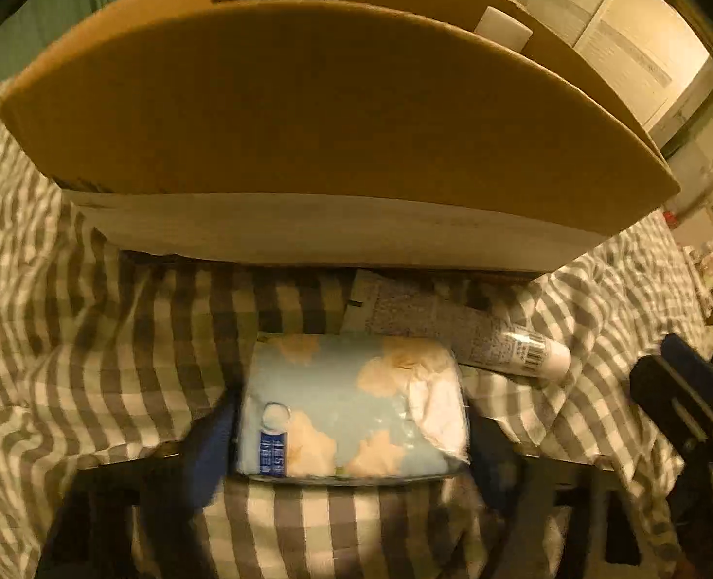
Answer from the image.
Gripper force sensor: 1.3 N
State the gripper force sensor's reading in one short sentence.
The gripper force sensor reads 1.3 N.
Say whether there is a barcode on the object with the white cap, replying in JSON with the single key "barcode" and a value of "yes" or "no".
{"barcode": "yes"}
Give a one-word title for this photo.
Unpacking
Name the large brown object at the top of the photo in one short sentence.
It is an open cardboard box.
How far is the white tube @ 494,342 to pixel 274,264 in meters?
roughly 0.093 m
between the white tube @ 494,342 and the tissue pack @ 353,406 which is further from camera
the white tube
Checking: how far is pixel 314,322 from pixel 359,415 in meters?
roughly 0.037 m
